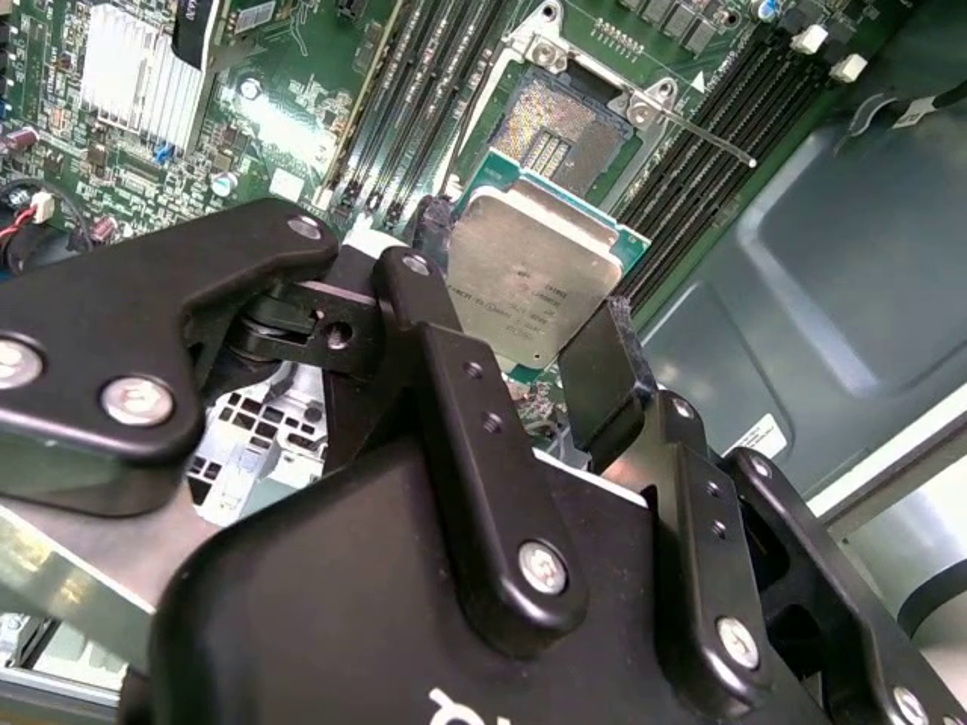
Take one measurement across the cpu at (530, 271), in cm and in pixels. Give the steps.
Actual span: about 4.3 cm
Opposite edges: (452, 226), (595, 309)
Span in the image = sqrt((595 - 452)^2 + (309 - 226)^2) = 165 px
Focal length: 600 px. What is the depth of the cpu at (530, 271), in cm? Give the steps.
Distance = focal length * actual span / span in the image = 600 * 4.3 / 165 = 15.6 cm
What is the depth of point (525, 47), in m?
0.232
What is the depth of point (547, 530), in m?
0.070
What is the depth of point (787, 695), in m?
0.080
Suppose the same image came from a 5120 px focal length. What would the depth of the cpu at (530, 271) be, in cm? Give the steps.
Distance = focal length * actual span / span in the image = 5120 * 4.3 / 165 = 133.4 cm
